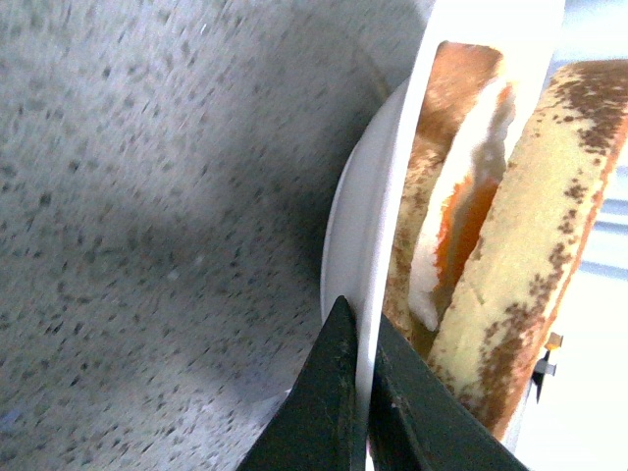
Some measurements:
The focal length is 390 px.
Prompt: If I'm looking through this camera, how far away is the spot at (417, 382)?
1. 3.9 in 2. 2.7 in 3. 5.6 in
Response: 2

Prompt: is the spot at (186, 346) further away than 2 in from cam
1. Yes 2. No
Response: 1

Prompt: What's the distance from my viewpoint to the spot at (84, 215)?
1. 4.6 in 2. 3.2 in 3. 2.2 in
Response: 2

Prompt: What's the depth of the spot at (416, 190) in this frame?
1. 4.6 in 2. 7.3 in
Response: 1

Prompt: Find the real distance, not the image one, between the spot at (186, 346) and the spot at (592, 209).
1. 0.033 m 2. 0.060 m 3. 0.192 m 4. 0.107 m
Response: 4

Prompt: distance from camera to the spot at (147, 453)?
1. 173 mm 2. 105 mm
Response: 2

